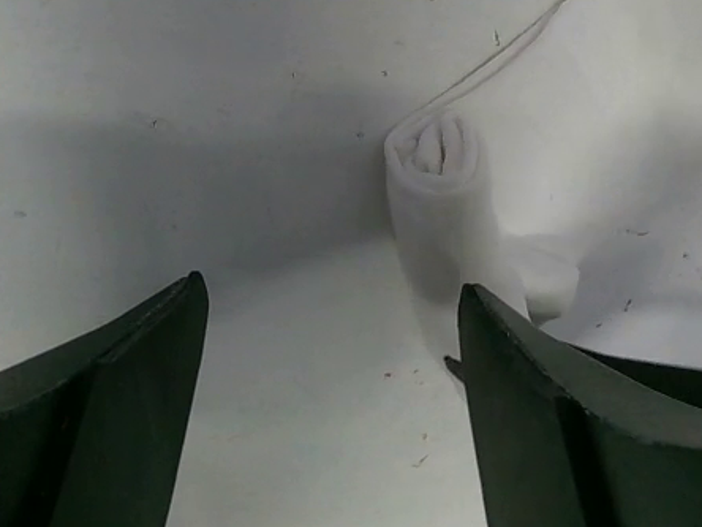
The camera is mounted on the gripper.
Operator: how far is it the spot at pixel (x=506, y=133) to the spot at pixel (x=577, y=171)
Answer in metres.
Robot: About 0.038 m, straight-line.
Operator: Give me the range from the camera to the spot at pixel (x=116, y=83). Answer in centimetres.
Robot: The camera is 13.2 cm from the spot at pixel (x=116, y=83).
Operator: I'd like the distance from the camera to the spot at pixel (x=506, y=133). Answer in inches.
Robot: Roughly 7.3 in from the viewpoint.
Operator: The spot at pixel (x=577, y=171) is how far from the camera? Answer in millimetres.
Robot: The spot at pixel (x=577, y=171) sits about 208 mm away.
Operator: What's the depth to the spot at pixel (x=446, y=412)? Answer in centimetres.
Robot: That's 24.6 cm.
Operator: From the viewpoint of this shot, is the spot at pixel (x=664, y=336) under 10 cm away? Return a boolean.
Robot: false
